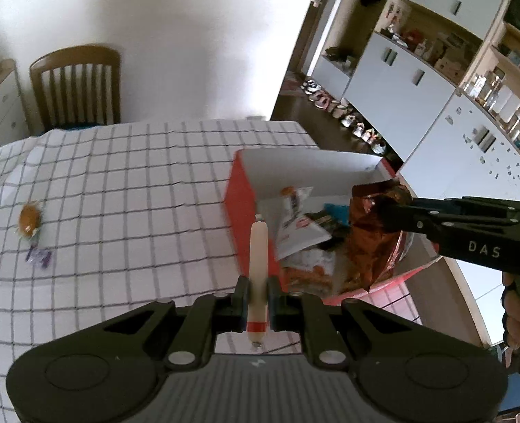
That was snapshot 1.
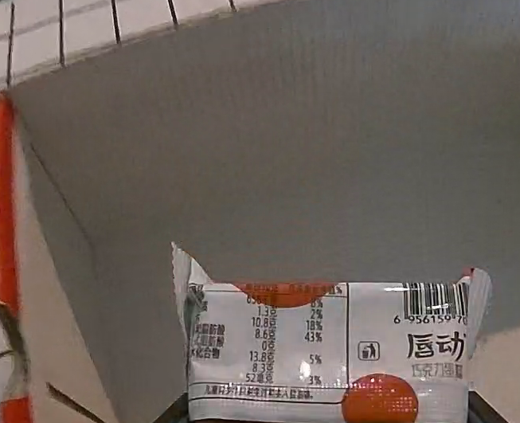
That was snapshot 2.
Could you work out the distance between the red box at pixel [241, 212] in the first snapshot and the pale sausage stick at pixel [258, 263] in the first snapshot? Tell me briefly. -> They're about 196 millimetres apart.
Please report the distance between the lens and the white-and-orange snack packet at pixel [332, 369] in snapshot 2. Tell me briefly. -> 120 millimetres from the camera.
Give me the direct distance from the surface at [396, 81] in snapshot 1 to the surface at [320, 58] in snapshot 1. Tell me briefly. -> Roughly 1150 millimetres.
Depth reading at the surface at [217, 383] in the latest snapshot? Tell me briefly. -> About 121 millimetres from the camera.
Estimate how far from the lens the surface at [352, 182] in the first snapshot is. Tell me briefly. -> It's 465 millimetres away.
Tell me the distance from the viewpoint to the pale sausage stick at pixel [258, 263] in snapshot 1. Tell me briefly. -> The depth is 140 millimetres.
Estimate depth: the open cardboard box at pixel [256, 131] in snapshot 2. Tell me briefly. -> The camera is 258 millimetres from the open cardboard box at pixel [256, 131] in snapshot 2.
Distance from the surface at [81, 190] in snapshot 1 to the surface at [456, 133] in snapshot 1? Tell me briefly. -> My estimate is 2036 millimetres.
